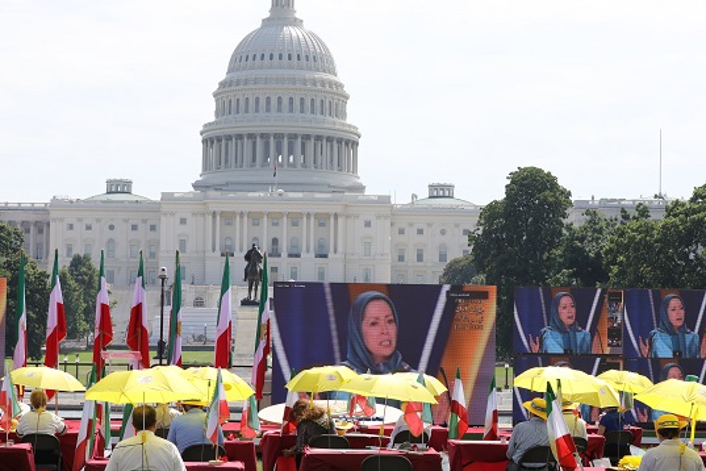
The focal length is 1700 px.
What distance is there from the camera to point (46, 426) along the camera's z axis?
66.5 ft

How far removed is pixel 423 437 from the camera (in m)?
21.9

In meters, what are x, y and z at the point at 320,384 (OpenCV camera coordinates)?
(-0.43, 1.95, 22.24)

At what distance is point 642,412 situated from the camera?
36655mm

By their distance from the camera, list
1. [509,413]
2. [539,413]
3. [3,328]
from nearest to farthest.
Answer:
[539,413], [3,328], [509,413]

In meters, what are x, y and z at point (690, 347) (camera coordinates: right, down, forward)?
(8.04, 2.67, 40.28)

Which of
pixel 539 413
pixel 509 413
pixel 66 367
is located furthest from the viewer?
pixel 66 367

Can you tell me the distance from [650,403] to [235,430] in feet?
21.6

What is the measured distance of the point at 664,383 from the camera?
1930 centimetres

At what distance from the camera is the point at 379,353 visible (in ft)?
121

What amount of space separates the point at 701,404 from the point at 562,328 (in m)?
21.5

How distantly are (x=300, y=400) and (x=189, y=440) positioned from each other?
6.90 feet

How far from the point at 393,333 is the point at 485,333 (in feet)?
6.84

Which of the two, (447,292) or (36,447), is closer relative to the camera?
(36,447)

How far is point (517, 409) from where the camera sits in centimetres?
3481

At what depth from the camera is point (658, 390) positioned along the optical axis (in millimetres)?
18869

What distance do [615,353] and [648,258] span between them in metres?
25.4

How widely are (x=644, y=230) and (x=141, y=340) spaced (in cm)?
4674

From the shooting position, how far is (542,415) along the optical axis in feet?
61.9

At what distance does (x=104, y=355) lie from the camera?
66.4 ft

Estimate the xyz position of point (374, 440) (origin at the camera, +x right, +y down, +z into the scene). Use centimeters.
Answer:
(26, 257, 2139)

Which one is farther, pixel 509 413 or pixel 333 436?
pixel 509 413

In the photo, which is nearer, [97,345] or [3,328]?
[97,345]
